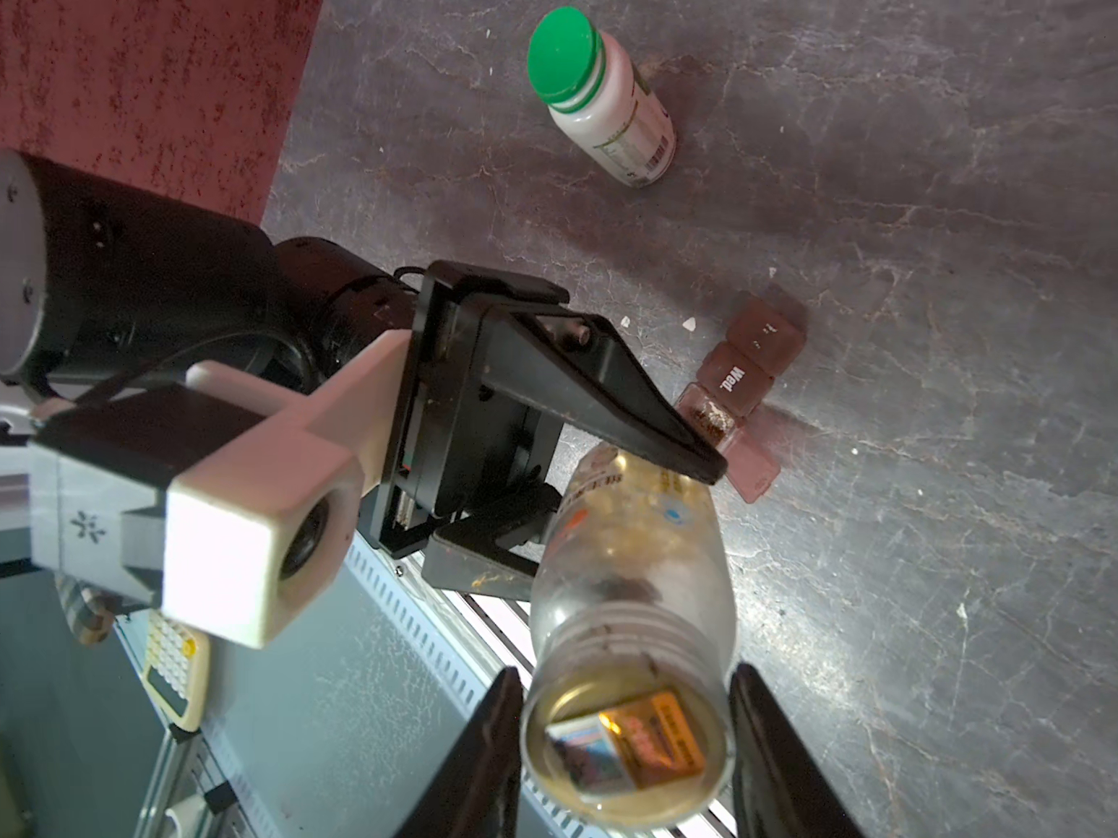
As the frame is displayed, does the label at (x=627, y=748) sit down or up from the bottle at (x=608, y=113)? Answer in JSON. -> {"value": "down"}
Is the label at (x=627, y=748) a place that the bottle at (x=608, y=113) reaches by moving closer to the camera or farther from the camera? Answer in JSON. -> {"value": "closer"}
Relative to the green cap at (x=564, y=46), is the label at (x=627, y=748) farther from or closer to the camera? Answer in JSON. -> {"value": "closer"}
